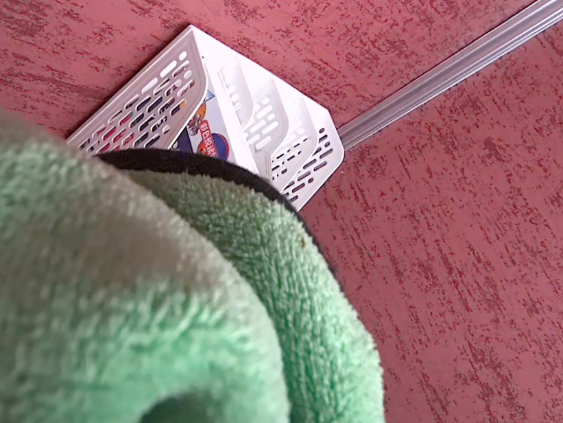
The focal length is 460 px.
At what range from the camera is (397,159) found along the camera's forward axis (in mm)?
890

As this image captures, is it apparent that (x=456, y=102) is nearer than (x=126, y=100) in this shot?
No

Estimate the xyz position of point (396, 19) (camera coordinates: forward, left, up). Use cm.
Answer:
(64.2, -15.4, 25.0)

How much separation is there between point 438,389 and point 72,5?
2.549ft

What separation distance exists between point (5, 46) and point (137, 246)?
461 mm

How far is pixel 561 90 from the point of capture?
2.529ft

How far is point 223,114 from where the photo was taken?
0.503 m

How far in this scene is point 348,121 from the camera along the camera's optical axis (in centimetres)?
90.7

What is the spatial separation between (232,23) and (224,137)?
0.423 feet

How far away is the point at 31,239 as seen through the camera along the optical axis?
0.057 metres

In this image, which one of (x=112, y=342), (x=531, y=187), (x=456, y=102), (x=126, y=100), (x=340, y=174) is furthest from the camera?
(x=340, y=174)

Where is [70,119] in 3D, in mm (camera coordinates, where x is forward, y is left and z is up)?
(561, 276, 112)

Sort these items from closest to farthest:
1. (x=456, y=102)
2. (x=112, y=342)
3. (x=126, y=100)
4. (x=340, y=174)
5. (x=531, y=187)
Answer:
(x=112, y=342) < (x=126, y=100) < (x=531, y=187) < (x=456, y=102) < (x=340, y=174)

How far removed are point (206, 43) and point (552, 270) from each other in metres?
0.612

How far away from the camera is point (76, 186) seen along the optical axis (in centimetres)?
6.2

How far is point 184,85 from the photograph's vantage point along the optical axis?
0.474m

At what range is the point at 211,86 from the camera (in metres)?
0.506

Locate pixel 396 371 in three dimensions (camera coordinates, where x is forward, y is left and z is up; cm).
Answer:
(87.5, -19.0, -25.5)

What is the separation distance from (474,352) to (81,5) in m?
0.751

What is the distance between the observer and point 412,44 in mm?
728

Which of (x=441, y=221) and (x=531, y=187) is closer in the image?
(x=531, y=187)

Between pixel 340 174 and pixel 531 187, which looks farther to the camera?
pixel 340 174
